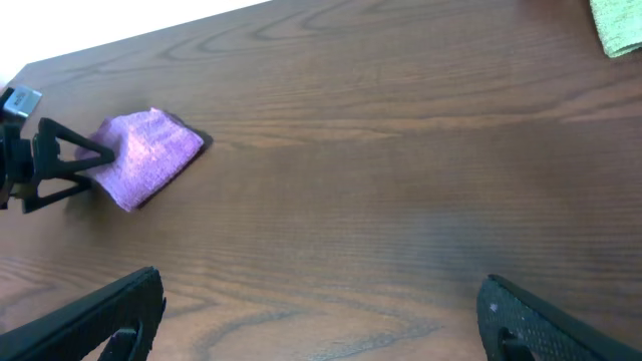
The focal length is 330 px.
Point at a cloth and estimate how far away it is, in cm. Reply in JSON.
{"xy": [154, 145], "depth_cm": 39.8}
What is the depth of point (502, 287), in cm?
8.4
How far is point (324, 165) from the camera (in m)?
0.347
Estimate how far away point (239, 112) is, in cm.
44.1
